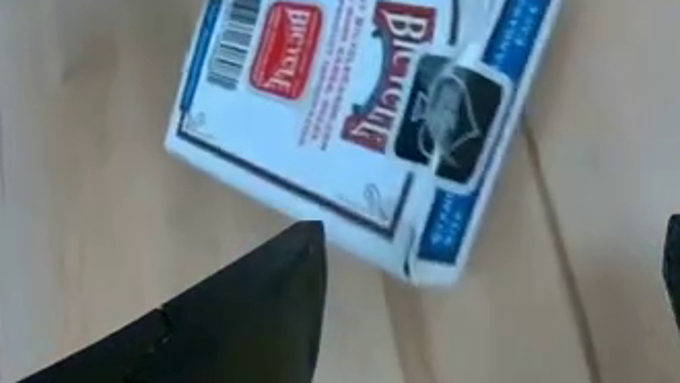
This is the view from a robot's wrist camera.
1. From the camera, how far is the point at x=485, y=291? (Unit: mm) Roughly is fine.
151
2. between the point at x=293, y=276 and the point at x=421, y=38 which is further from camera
point at x=421, y=38
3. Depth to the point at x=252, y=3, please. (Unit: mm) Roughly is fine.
173
